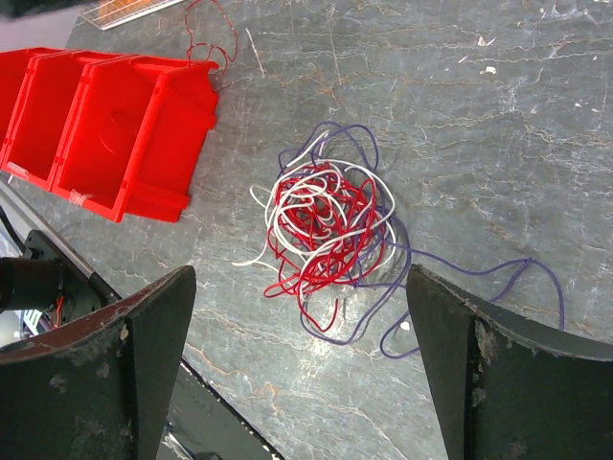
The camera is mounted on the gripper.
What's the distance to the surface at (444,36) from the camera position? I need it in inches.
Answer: Approx. 11.7 inches.
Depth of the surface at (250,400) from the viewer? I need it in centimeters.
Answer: Approx. 33.2 centimeters.
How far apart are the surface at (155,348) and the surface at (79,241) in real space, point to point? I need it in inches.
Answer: Approx. 17.6 inches.
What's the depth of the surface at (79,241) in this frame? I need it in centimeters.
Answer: Approx. 48.1 centimeters.
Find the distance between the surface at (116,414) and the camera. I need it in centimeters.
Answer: Approx. 8.7 centimeters.
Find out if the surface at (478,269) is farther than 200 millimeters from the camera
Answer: Yes.
